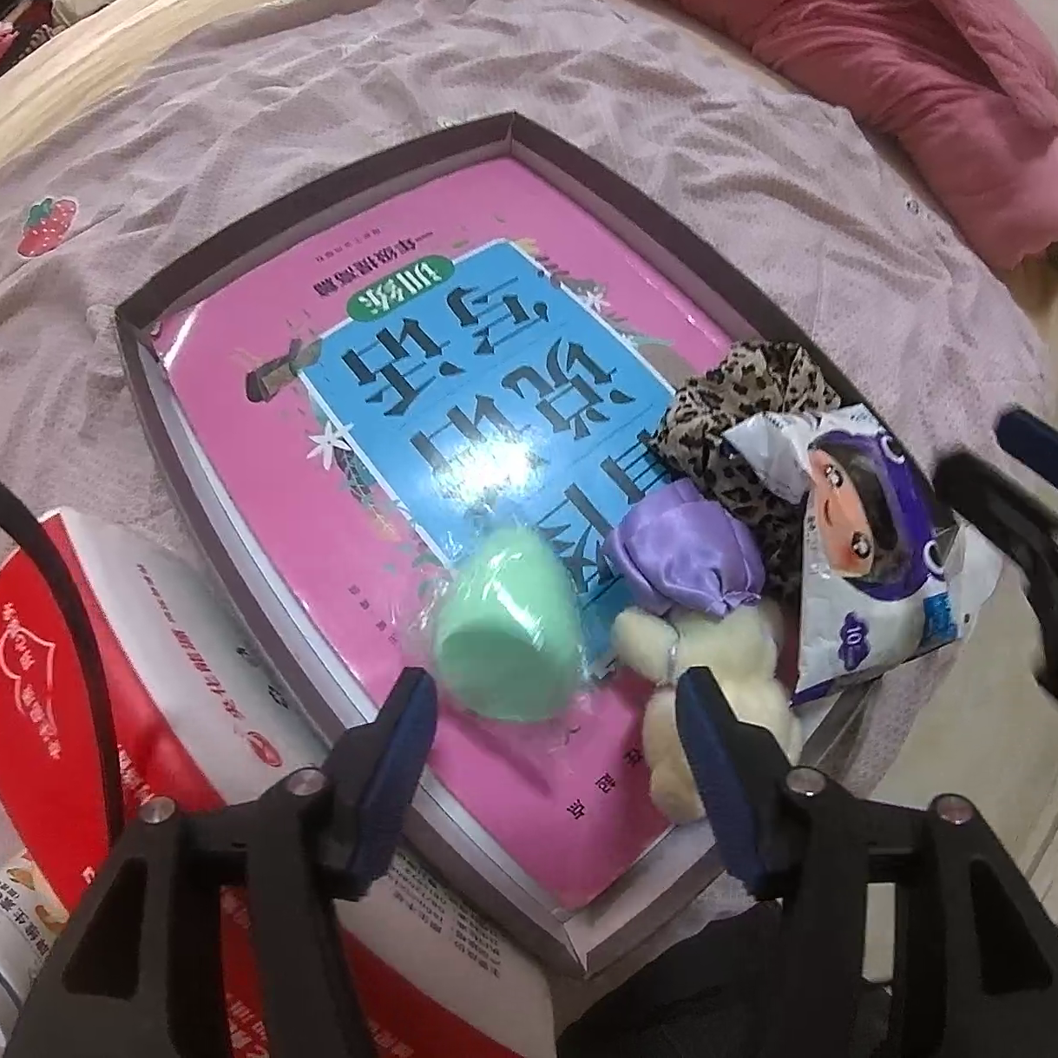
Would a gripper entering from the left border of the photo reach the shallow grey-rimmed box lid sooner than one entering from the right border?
Yes
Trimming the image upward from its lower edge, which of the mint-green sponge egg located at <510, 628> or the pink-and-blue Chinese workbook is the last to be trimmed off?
The pink-and-blue Chinese workbook
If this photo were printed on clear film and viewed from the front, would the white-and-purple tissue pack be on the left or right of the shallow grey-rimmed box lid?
Right
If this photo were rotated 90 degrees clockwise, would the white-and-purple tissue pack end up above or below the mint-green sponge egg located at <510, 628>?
Below
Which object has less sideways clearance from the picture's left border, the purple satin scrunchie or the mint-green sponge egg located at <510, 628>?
The mint-green sponge egg
